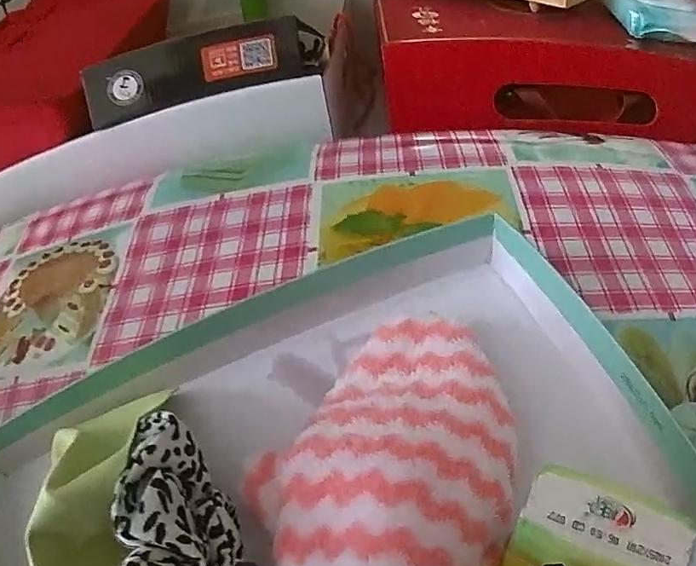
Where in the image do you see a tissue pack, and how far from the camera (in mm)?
(607, 541), 105 mm

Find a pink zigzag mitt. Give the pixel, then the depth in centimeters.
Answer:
(394, 507), 13.5 centimeters

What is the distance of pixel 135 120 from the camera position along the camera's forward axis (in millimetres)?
408

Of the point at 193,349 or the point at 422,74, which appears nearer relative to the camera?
the point at 193,349

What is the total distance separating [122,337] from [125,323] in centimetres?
1.0

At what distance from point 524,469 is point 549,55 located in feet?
1.202

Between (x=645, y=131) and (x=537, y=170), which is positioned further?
(x=645, y=131)

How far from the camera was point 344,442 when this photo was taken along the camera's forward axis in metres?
0.162

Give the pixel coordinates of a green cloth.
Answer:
(79, 499)

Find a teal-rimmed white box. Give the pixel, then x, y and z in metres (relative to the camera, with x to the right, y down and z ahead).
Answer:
[550, 283], at (0.089, -0.003, 0.221)

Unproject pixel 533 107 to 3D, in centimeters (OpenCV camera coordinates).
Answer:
(15.4, -16.2, 42.4)

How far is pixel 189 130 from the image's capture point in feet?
1.362

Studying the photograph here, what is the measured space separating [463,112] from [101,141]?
308mm

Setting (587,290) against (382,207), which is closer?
(587,290)

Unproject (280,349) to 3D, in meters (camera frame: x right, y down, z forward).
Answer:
(-0.032, 0.031, 0.247)

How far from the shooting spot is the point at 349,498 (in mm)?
142

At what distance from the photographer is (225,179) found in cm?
36.1

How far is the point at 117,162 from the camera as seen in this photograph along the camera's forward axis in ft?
1.408

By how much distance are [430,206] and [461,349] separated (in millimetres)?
125

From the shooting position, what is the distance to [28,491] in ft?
0.709

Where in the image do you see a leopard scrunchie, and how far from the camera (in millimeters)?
(173, 507), 148 millimeters

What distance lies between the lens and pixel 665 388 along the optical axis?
0.203 m
